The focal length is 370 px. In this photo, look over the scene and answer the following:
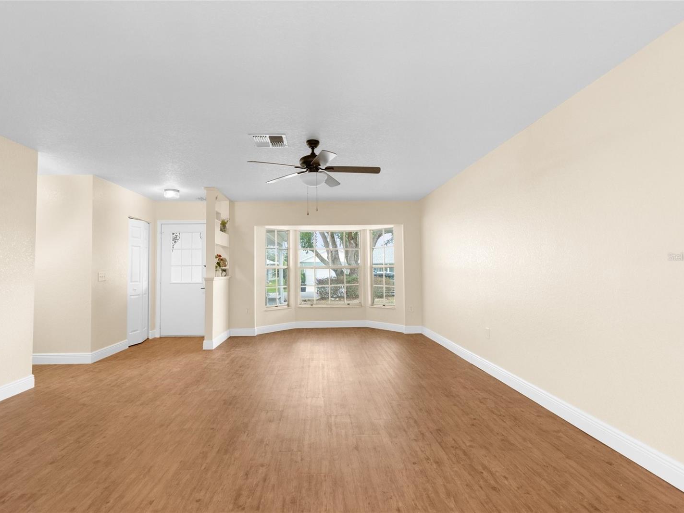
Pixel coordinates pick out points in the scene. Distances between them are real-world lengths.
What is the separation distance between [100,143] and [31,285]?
1713mm

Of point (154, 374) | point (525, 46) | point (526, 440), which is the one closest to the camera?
point (525, 46)

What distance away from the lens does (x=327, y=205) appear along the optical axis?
7146mm

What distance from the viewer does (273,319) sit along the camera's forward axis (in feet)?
23.9

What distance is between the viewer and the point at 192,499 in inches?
77.1

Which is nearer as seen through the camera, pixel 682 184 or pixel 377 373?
pixel 682 184

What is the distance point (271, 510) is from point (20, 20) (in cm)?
288

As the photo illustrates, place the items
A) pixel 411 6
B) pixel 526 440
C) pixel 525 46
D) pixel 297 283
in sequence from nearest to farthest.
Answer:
pixel 411 6, pixel 525 46, pixel 526 440, pixel 297 283

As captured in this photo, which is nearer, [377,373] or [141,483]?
[141,483]

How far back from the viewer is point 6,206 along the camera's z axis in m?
3.51

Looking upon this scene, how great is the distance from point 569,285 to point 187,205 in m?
6.18

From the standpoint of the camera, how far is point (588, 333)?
110 inches

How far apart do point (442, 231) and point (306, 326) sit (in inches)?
135

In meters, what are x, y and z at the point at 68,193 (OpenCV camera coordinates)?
(-3.68, -0.84, 4.79)

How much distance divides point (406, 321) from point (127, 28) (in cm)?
619

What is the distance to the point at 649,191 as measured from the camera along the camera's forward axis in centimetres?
233

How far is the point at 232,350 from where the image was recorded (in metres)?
5.61

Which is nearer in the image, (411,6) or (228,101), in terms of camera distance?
(411,6)

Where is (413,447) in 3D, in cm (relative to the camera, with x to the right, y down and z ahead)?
(49, 132, 256)

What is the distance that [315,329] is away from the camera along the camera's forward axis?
24.7ft

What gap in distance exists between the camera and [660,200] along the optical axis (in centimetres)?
226

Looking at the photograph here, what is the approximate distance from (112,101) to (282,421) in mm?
2878

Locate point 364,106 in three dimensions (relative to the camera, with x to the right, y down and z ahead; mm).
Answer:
(179, -1214, 2997)
